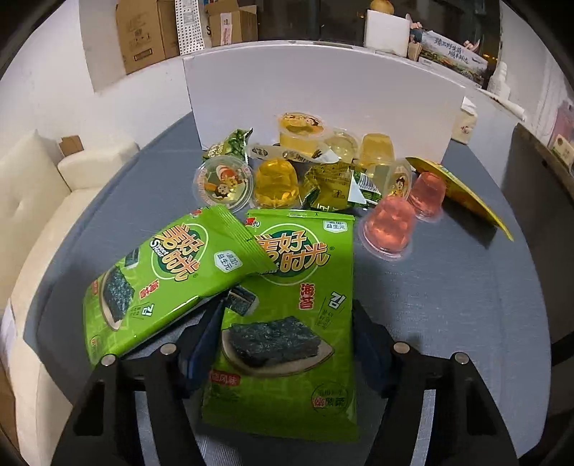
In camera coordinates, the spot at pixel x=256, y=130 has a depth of 0.212 m.
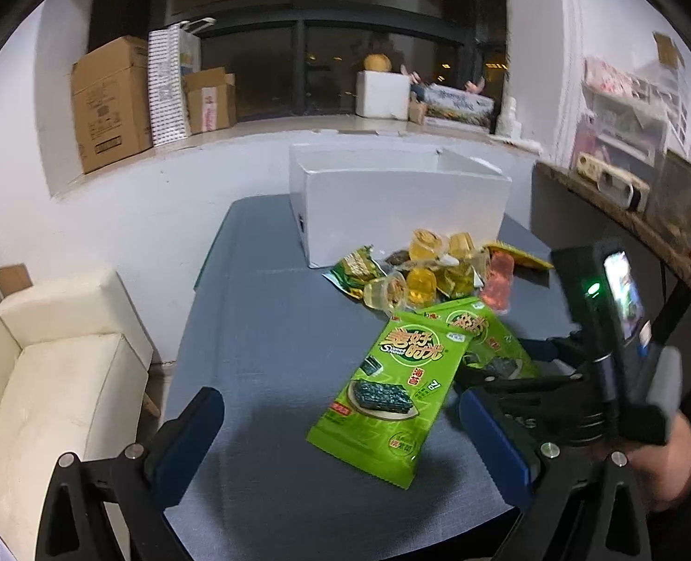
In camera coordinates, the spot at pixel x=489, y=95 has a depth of 0.882 m.
